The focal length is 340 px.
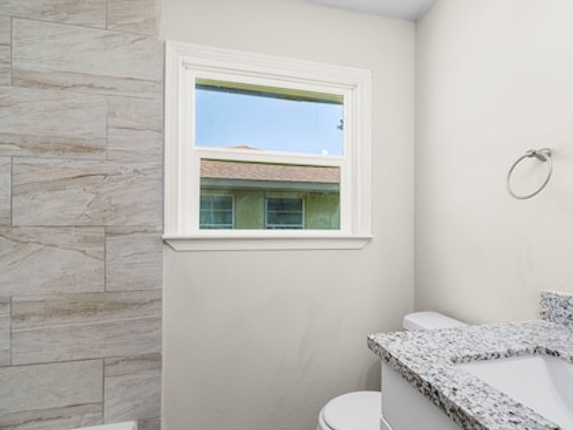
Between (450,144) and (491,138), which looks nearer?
(491,138)

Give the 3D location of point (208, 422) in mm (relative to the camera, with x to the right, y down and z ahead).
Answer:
(-379, 1040, 1696)

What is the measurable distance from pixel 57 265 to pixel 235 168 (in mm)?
929

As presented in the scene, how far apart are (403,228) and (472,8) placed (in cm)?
110

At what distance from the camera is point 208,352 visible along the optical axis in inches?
67.6

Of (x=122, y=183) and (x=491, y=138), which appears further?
(x=122, y=183)

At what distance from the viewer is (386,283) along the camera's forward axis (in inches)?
74.7

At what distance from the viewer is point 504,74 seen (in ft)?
4.35

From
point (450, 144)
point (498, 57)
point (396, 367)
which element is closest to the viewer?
point (396, 367)

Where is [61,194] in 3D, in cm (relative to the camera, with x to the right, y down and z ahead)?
(-99, -8, 167)

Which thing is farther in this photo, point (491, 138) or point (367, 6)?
point (367, 6)

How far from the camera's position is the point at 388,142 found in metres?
1.96

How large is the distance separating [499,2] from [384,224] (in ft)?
3.66

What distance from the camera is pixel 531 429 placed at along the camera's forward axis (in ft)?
1.56

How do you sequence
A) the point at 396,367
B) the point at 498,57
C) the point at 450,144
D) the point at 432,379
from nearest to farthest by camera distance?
the point at 432,379 → the point at 396,367 → the point at 498,57 → the point at 450,144

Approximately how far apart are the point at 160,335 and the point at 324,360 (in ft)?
2.78

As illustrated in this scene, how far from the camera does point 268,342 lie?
1.76 m

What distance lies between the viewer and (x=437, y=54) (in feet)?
5.91

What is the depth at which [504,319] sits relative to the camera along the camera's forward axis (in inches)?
49.3

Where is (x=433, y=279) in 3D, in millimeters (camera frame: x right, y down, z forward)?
(797, 348, 1744)

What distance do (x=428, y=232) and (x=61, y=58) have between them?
76.7 inches

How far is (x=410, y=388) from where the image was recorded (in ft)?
2.40

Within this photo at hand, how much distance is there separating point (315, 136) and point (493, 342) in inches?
56.7
